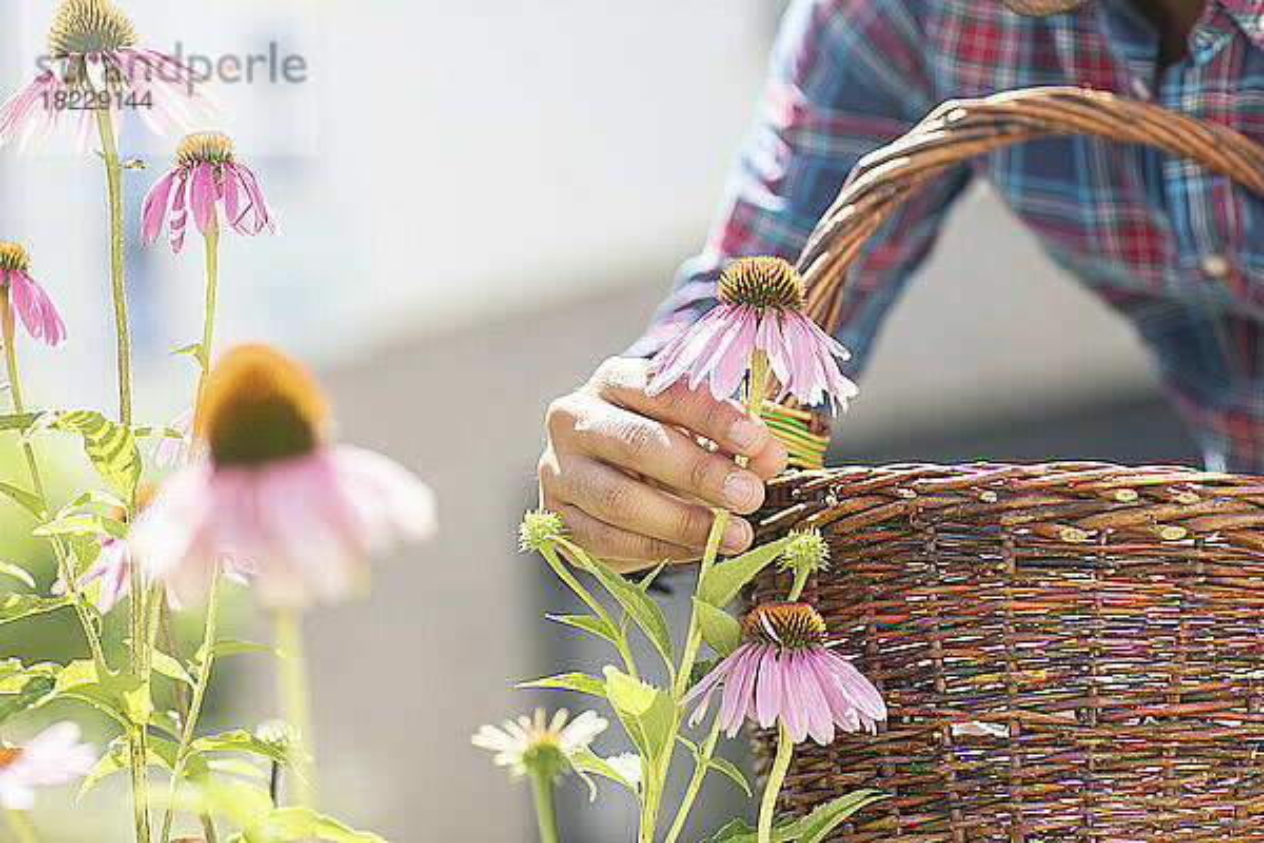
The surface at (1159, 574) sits 909 mm from the camera.
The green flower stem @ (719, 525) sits 881 mm from the camera.
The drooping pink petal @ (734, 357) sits 829 mm from the camera.
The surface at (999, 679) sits 918 mm from the camera.
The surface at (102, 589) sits 820 mm from the camera.
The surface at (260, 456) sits 619 mm from the camera.
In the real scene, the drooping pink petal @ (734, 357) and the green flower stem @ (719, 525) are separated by 82 mm, point to point.
